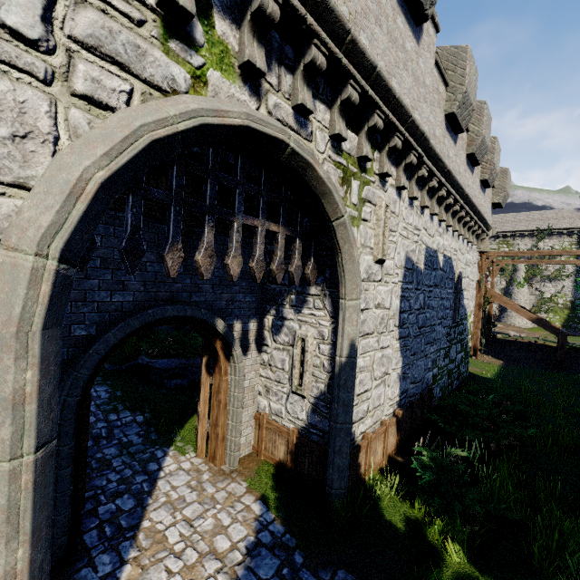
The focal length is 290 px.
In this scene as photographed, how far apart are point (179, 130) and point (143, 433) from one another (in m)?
8.38

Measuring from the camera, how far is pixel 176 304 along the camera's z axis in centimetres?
573

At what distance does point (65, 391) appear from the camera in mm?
4426

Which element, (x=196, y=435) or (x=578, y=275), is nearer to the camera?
(x=196, y=435)

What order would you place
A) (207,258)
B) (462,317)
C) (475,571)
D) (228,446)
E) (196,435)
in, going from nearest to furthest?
(207,258), (475,571), (228,446), (196,435), (462,317)

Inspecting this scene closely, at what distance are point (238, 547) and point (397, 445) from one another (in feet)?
16.6

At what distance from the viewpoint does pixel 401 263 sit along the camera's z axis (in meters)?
8.09

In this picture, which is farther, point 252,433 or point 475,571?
point 252,433

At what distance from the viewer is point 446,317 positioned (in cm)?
1215

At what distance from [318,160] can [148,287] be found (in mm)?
3785

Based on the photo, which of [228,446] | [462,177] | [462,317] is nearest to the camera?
[228,446]

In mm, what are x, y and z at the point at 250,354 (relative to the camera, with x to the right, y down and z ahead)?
(-1014, 1666, 7457)

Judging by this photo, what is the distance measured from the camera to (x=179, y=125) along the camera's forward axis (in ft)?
9.37

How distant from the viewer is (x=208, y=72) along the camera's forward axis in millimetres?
3305

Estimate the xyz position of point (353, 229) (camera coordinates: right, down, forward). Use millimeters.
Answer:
(1311, -1236, 5949)

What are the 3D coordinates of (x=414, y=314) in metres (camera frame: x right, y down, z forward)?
(3.94, 0.76, 9.16)

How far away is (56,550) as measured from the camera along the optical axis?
443cm

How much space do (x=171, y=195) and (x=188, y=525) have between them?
5758 millimetres

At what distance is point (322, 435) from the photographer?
20.9ft

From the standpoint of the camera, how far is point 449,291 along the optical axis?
1219 centimetres

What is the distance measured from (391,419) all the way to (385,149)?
6.83 meters

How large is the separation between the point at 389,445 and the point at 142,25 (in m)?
9.34
